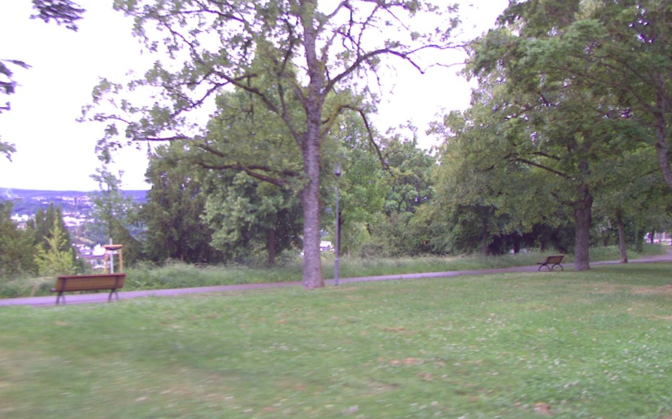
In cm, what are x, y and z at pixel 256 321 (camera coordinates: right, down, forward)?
(-120, 162, 828)

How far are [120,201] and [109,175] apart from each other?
126 cm

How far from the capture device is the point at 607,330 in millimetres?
8102

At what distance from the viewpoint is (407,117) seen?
18.5m

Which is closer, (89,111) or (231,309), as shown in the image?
(231,309)

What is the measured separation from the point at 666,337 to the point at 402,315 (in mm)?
3477

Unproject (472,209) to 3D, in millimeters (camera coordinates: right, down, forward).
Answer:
(7897, 37, 34283)

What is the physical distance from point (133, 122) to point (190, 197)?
19.7 m

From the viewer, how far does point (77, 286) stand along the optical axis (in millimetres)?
13618

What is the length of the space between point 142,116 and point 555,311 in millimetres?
11127

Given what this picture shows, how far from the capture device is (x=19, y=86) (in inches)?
175

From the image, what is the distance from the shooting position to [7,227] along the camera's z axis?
35.4 metres

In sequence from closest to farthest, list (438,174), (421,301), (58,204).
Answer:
1. (421,301)
2. (438,174)
3. (58,204)

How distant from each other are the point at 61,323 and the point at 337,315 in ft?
13.8

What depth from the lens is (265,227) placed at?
27842mm

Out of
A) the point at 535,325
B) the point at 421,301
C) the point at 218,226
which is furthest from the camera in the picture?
the point at 218,226

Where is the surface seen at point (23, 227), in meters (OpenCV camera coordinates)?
(-22.24, 1.23, 37.71)

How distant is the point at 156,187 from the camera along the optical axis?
1233 inches

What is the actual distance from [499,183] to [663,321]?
1592 cm

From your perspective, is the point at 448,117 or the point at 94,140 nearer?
the point at 94,140

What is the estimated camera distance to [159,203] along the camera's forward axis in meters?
31.2

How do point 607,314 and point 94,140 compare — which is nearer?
point 607,314

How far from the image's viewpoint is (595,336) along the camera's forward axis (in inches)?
294
